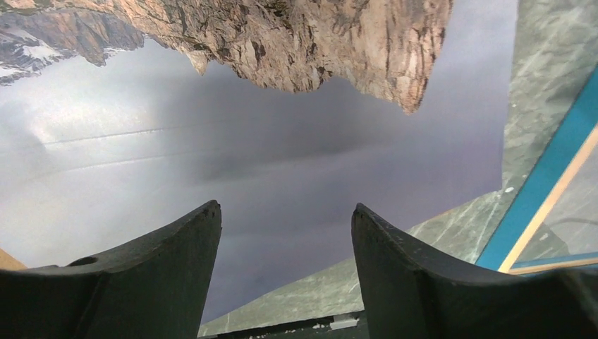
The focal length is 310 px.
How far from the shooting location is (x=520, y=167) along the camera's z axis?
24.2 centimetres

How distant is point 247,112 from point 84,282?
0.12m

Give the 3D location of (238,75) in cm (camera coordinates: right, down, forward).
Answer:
(-2.9, -4.6, 14.6)

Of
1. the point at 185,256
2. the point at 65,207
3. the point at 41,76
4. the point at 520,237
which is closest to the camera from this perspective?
the point at 185,256

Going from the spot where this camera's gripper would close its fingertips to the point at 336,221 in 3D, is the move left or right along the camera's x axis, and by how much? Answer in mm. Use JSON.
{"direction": "right", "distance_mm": 33}

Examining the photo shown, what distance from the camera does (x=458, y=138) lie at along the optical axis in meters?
0.21

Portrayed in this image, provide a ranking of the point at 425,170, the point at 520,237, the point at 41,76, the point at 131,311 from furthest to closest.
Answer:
1. the point at 520,237
2. the point at 425,170
3. the point at 41,76
4. the point at 131,311

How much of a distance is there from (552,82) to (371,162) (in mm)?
138

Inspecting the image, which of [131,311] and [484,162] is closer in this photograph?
[131,311]

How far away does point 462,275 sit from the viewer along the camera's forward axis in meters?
0.06

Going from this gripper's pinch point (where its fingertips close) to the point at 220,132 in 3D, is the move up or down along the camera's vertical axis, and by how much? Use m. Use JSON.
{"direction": "up", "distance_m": 0.038}

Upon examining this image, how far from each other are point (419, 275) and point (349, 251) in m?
0.17

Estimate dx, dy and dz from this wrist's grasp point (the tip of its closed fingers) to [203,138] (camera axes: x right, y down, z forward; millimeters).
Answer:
(-43, -35, 8)

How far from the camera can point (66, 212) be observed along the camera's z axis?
158mm

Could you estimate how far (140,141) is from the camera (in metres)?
0.15

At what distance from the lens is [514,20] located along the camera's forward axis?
0.17 meters

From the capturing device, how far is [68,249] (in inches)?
6.67

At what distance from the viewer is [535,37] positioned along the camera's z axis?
7.21 inches

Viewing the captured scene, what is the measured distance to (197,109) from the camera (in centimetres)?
14.9

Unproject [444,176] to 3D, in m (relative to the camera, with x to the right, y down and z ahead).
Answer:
(0.107, 0.003, 0.221)

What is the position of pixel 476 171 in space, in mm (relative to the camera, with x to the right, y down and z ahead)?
(136, 0, 230)

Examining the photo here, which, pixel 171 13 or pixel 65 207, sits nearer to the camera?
pixel 171 13

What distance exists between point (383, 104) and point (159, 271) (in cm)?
14.2

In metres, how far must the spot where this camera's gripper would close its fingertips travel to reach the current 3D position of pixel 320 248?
0.09

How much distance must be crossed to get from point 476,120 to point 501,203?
0.327 ft

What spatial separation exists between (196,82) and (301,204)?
9.8cm
